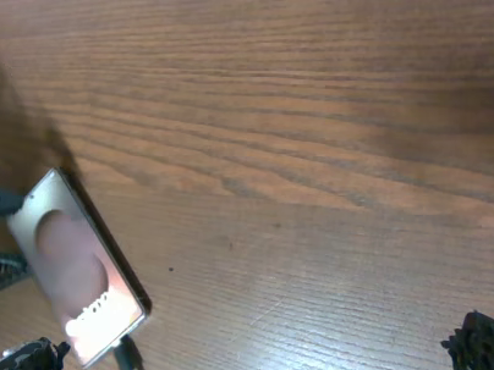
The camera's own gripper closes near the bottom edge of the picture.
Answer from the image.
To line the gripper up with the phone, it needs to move 13.6cm to the left.
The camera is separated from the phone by 33.1cm.
